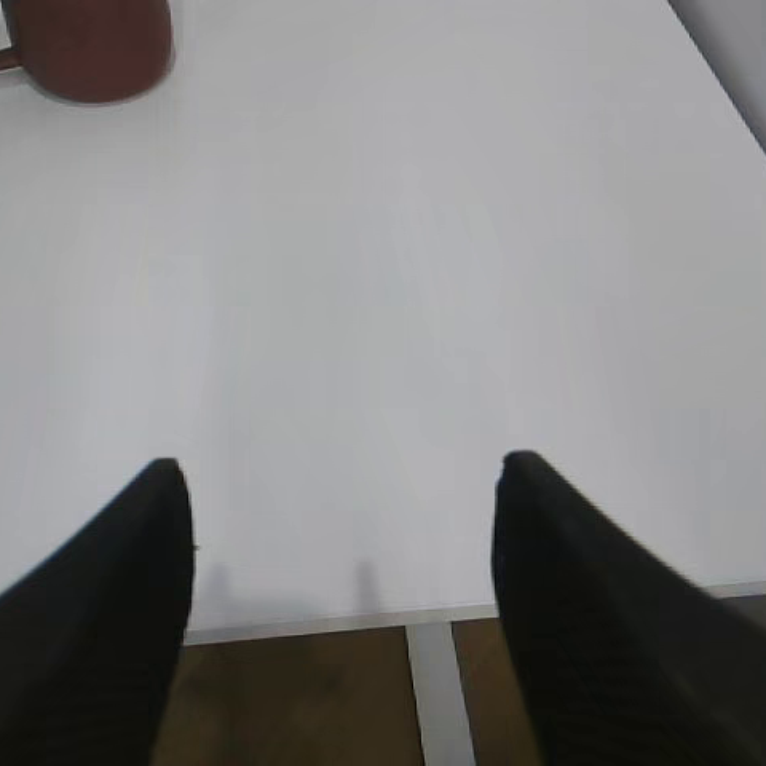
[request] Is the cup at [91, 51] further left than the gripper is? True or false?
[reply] True
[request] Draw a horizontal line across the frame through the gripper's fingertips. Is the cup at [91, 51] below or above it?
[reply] Above.
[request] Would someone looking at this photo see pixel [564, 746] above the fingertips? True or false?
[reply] False.
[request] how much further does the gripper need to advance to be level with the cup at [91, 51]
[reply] Approx. 12.6 inches.
